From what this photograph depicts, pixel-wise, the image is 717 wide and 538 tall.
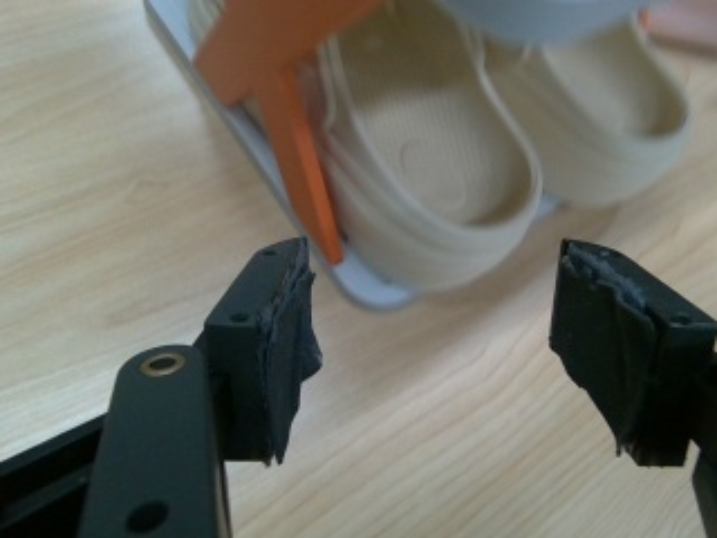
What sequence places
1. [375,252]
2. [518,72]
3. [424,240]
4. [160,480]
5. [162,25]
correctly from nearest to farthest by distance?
[160,480], [424,240], [375,252], [518,72], [162,25]

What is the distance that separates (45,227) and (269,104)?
123 mm

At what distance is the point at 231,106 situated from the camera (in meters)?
0.26

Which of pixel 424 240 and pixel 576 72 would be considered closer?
pixel 424 240

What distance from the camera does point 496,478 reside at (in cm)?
21.2

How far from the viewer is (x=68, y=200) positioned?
0.792ft

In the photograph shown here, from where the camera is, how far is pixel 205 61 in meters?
0.25

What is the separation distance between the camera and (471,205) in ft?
0.73

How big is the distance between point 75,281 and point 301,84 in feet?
0.44

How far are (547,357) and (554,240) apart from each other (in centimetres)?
7.0

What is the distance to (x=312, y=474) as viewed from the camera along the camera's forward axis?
203 millimetres

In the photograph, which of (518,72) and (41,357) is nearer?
(41,357)

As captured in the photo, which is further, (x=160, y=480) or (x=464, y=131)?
(x=464, y=131)

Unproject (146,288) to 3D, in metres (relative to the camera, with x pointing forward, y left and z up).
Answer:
(0.228, 0.096, -0.009)

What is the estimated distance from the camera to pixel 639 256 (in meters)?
0.28

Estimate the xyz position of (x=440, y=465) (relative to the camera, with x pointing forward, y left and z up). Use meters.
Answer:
(0.212, -0.036, -0.086)

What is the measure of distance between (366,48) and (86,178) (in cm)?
15.6

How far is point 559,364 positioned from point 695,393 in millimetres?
179

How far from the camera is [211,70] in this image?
9.74 inches

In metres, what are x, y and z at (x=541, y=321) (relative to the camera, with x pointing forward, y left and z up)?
(0.249, -0.096, -0.028)

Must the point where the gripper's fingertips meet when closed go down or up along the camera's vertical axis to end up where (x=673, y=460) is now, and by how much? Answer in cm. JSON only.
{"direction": "down", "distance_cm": 3.0}

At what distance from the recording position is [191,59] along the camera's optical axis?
27.7cm

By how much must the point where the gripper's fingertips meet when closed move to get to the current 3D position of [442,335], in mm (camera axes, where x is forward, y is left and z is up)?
(127, -26, -31)

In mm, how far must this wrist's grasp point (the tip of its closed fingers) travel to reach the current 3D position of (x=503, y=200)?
124

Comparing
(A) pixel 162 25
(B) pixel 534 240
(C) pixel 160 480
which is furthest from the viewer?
(A) pixel 162 25

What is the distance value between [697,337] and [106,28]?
0.33 meters

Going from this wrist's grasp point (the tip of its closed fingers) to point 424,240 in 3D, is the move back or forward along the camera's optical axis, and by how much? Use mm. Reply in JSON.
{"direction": "forward", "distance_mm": 86}
